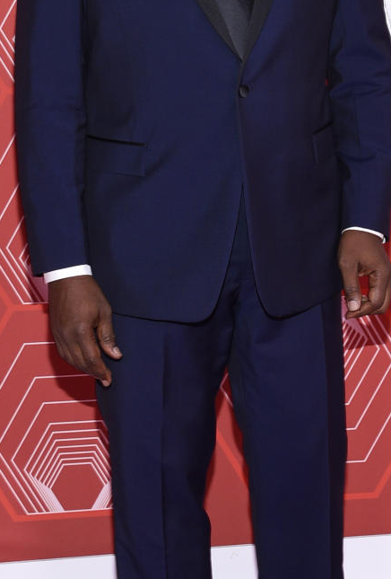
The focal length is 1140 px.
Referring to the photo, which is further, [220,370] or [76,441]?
[76,441]

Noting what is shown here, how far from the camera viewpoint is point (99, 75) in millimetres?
1750

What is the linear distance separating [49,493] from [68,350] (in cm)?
82

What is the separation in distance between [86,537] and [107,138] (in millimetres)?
1079

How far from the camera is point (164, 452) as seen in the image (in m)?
1.81

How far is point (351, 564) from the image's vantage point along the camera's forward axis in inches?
101

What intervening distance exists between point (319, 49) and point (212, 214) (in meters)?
0.33

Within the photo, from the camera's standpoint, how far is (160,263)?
173cm

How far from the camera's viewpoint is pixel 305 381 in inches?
72.4

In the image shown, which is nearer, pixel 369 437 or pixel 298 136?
pixel 298 136

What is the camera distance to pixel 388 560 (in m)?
2.57

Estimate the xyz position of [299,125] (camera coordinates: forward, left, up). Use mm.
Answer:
(1771, -163, 256)

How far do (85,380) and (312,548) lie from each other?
2.35 feet

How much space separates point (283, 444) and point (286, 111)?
54 cm

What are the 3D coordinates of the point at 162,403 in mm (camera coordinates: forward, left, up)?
(1787, 51, -176)

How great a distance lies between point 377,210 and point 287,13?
358 millimetres

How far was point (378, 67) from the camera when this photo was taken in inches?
73.3

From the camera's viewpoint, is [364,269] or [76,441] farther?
[76,441]

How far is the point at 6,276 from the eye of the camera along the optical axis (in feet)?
7.74

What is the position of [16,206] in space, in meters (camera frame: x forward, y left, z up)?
(2.33, 0.36, 0.17)

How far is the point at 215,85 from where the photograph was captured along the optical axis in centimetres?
170
